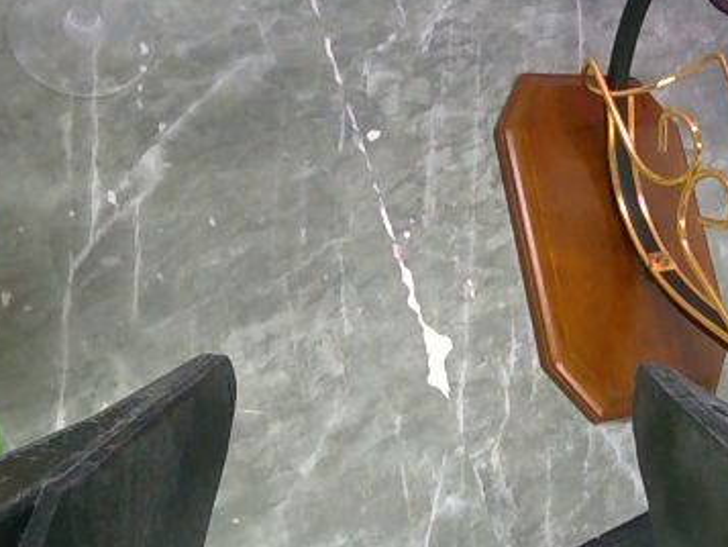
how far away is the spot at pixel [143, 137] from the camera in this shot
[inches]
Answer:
16.2
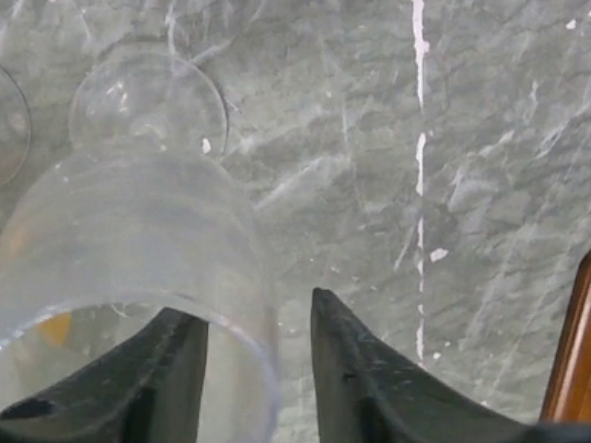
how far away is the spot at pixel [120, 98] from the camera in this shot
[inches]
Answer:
10.4
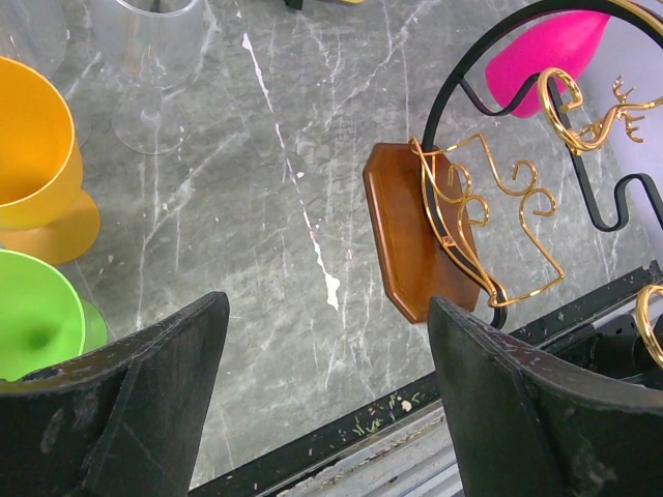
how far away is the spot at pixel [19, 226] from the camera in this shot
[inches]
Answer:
8.7
